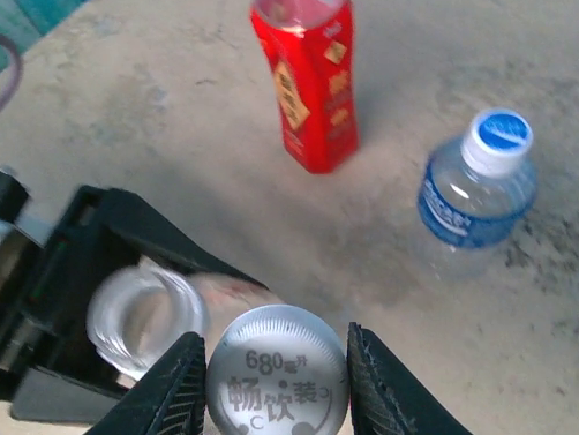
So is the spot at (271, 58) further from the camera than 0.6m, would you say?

No.

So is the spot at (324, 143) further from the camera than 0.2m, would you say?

Yes.

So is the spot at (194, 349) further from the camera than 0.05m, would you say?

Yes.

